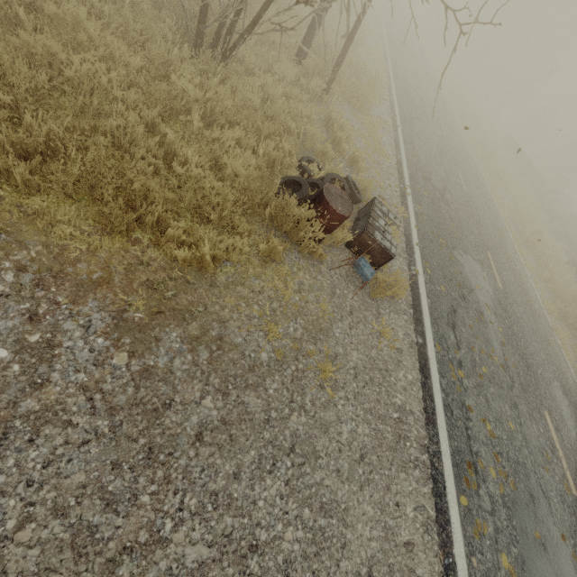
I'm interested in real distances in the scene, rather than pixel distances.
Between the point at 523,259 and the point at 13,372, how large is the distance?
658 inches

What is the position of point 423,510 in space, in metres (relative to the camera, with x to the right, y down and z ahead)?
(1.67, 2.75, 3.57)

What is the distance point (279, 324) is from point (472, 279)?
627 cm

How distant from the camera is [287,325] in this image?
3.76 meters

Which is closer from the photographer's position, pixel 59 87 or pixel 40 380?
pixel 40 380

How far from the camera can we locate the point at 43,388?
2324 millimetres

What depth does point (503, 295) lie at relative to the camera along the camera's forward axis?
821cm

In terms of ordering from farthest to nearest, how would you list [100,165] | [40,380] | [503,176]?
[503,176] → [100,165] → [40,380]

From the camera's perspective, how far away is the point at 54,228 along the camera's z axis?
9.39 ft

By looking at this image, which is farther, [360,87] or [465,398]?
[360,87]

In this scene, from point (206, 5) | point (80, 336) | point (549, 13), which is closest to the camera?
point (80, 336)

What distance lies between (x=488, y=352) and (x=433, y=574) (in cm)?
428

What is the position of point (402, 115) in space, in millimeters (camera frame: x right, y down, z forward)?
(4617, -6990, 11680)

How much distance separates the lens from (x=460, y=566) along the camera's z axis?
336 cm

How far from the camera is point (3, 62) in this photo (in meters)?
2.82

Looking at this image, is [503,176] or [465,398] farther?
[503,176]

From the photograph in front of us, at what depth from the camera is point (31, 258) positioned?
2678 mm

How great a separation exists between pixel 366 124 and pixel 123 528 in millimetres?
10385

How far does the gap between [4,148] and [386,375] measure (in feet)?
17.3

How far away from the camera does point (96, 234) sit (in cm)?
311

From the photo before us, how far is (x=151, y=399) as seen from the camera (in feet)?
8.70

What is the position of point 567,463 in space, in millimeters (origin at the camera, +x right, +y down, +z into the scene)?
(5539, 3481, 5727)
